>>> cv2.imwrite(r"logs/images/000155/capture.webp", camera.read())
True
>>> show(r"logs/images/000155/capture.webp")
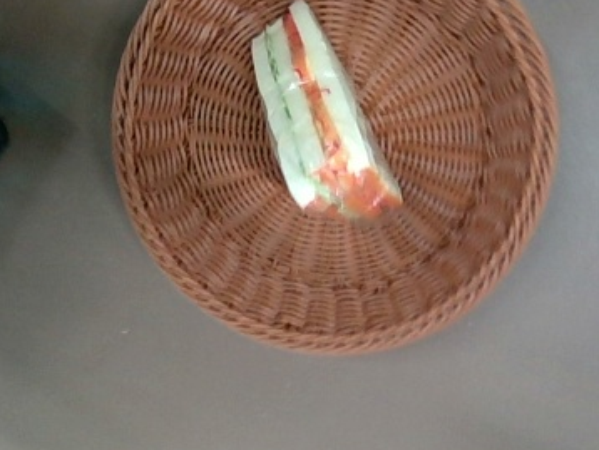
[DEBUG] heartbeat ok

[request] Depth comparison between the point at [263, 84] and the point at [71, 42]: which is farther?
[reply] point at [71, 42]
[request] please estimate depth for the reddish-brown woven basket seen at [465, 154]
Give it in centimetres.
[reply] 46.3
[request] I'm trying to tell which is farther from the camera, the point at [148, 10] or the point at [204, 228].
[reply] point at [204, 228]
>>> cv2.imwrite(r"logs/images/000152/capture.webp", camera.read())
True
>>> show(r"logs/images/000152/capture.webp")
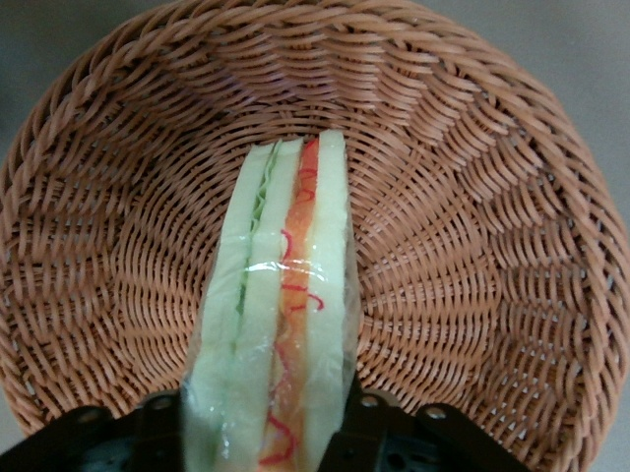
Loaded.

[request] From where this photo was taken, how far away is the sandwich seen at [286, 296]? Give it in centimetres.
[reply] 12.6
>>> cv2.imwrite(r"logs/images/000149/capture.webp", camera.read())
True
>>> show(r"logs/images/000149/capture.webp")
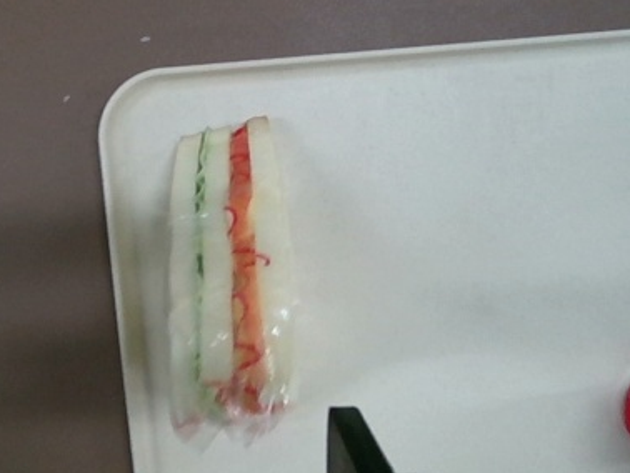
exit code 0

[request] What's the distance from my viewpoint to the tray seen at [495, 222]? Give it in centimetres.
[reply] 35.1
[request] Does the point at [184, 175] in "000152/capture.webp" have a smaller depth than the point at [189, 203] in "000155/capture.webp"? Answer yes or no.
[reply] Yes
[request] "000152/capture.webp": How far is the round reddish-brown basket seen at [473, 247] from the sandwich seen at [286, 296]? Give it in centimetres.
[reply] 11.5
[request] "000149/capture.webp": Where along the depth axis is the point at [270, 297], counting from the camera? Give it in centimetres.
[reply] 25.2
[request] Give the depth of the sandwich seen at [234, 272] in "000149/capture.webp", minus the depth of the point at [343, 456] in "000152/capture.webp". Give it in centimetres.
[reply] 17.4
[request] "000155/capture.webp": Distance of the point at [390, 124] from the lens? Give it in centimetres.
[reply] 46.1
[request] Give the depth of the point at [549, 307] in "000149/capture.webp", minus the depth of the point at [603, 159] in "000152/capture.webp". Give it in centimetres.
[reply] 16.5
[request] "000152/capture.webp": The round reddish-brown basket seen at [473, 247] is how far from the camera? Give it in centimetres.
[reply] 19.6
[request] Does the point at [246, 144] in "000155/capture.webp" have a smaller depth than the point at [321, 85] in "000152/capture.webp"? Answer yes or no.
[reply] No
